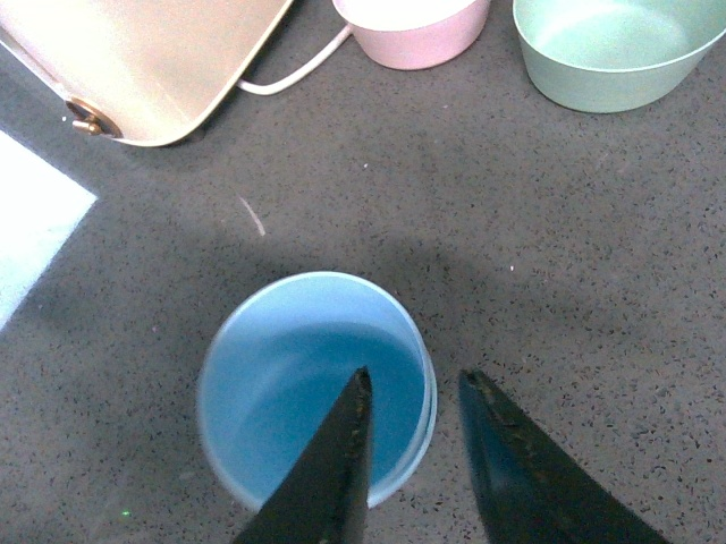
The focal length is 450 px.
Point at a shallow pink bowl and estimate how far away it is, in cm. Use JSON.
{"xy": [427, 45], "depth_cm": 30.1}
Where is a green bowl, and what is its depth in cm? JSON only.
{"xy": [598, 56], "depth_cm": 29.1}
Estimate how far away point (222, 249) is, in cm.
30.5
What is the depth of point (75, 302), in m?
0.323
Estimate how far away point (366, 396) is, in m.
0.088
